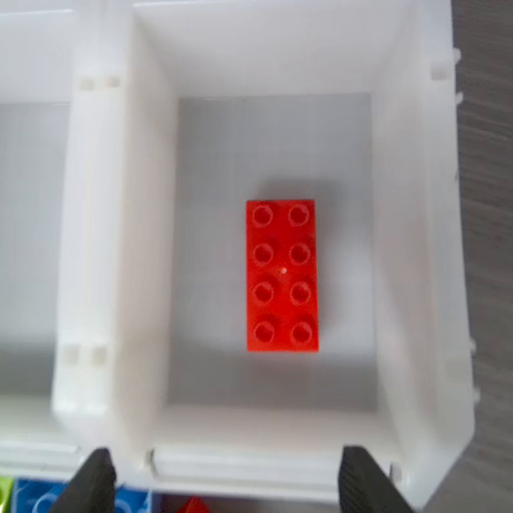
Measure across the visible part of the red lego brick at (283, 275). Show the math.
Real size ≈ 3.1 cm
Edges: (247, 276), (317, 275)
Apparent size = √((317 - 247)² + (276 - 275)²) = 70 px
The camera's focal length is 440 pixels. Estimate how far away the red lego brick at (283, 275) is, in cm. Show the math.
Depth = focal length × real size / apparent size = 440 × 3.1 / 70 = 19.5 cm
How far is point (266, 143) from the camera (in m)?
0.22
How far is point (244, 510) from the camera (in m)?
0.20
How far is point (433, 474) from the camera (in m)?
0.15
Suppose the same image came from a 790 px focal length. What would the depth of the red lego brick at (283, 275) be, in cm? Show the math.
Depth = focal length × real size / apparent size = 790 × 3.1 / 70 = 35.0 cm
